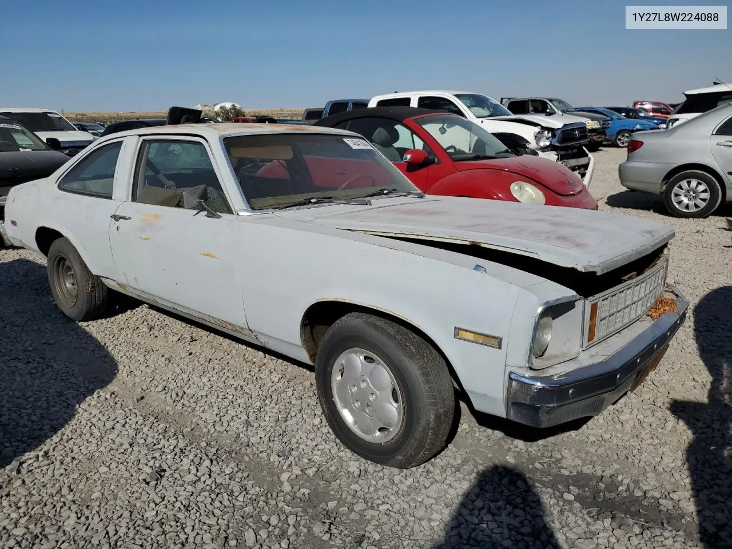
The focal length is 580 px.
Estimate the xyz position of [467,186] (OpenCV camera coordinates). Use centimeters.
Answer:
(105, -91, 600)

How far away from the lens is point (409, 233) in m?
2.86

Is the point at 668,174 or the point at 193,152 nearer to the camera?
the point at 193,152

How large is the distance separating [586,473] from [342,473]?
117 centimetres

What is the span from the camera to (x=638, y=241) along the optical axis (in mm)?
2861

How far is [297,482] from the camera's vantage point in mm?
2736

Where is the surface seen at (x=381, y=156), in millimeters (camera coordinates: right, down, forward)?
(116, -898, 4414)

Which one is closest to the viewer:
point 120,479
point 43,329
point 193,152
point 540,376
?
point 540,376

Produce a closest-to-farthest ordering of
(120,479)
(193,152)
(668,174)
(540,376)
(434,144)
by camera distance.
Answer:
1. (540,376)
2. (120,479)
3. (193,152)
4. (434,144)
5. (668,174)

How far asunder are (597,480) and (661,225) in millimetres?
1508

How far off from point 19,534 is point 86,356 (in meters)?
1.98

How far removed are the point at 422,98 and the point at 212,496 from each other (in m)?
9.74

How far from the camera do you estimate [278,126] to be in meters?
4.15

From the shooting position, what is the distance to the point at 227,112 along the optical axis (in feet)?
92.5

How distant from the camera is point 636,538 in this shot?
2340 mm

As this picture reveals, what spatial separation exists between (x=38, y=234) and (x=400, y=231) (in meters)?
3.62

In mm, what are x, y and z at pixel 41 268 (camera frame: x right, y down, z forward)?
(-3716, -69, 6617)

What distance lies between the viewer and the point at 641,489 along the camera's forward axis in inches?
104

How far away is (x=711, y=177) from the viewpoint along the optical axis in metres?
8.20

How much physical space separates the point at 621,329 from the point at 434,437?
1.10 m

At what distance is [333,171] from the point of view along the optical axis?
3967 millimetres

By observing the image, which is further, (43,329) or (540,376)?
(43,329)

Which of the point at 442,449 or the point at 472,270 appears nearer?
the point at 472,270
